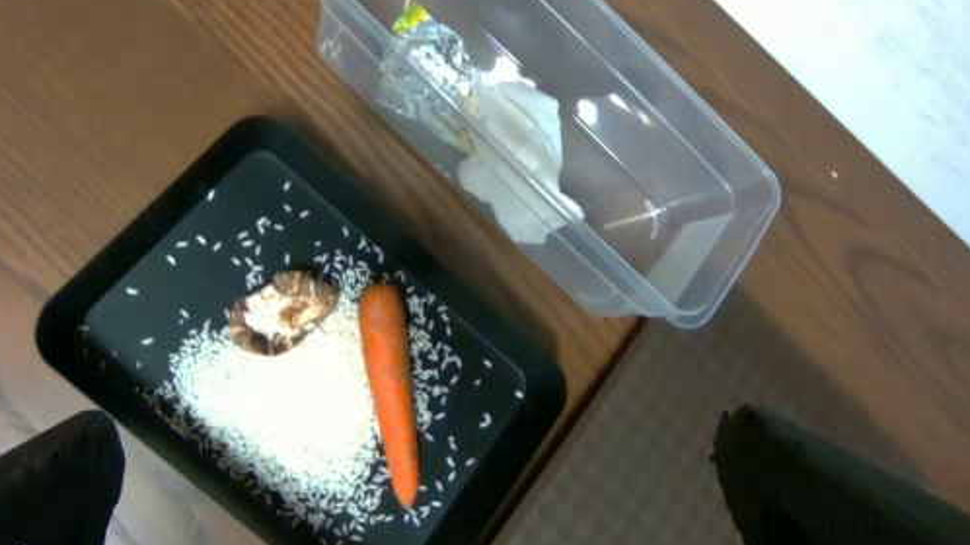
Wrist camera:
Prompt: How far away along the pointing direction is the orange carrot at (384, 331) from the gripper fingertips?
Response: 24.6 cm

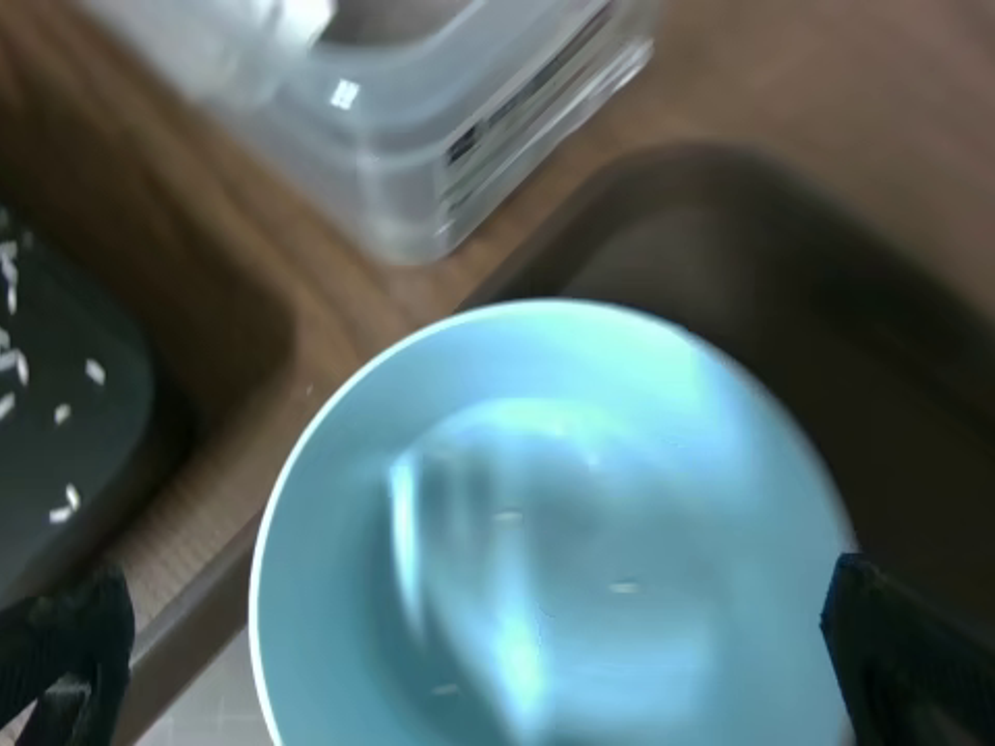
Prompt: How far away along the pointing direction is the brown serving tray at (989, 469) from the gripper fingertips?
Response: 9.0 cm

